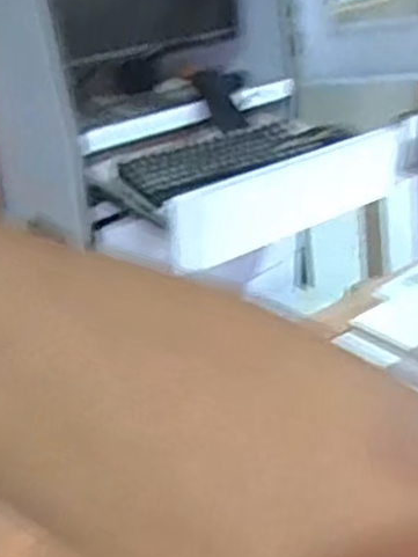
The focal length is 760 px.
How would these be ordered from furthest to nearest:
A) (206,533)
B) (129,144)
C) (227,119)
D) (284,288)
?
(284,288) > (227,119) > (129,144) > (206,533)

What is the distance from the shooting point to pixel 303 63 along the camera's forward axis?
63.39 inches

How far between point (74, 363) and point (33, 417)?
0.016 m

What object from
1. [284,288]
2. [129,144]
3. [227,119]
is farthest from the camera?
[284,288]

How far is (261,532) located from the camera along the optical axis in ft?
0.526

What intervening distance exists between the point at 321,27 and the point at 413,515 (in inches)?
62.39

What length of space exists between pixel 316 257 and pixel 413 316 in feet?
4.641

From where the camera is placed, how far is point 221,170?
1334 mm

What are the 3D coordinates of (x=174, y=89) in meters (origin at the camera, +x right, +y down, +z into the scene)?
(-0.068, -0.377, 1.605)

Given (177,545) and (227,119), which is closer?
(177,545)

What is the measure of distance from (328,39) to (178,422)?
5.211 feet

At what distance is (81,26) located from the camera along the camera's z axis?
4.426 ft

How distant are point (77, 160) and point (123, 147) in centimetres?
8.6

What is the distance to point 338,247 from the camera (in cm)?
278.8

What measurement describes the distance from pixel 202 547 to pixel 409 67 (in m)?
1.515

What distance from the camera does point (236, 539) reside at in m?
0.161

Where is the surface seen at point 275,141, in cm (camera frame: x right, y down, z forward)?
(12.2, -24.8, 143.8)

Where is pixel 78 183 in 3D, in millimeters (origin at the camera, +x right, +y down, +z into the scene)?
(-225, -161, 1369)

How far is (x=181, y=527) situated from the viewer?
16.4cm

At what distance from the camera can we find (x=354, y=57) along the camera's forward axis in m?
1.625

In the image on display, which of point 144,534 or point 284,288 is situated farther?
point 284,288

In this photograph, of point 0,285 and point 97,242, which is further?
point 97,242

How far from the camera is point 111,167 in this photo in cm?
132.8
